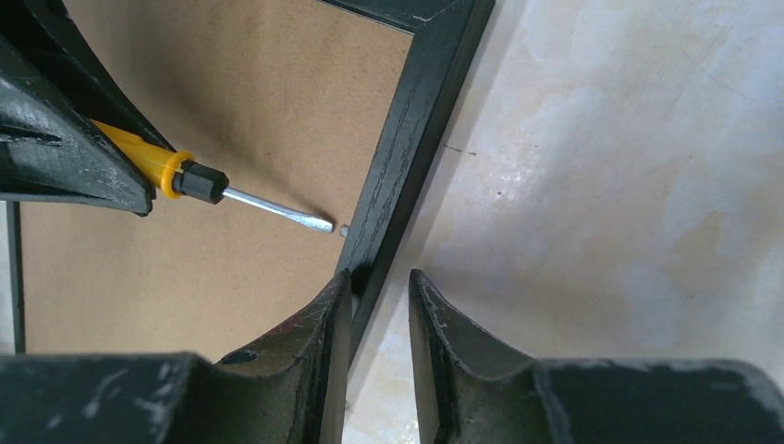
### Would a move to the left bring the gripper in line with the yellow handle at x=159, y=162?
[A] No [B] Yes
B

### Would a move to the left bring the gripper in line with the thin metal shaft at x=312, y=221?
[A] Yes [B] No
A

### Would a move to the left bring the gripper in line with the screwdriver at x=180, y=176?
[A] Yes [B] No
A

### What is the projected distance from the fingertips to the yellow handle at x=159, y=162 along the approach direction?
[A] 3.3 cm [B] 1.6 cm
A

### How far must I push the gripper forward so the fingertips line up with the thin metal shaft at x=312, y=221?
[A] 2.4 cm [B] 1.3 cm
A

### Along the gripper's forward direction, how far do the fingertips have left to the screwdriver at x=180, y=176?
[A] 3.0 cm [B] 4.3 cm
A

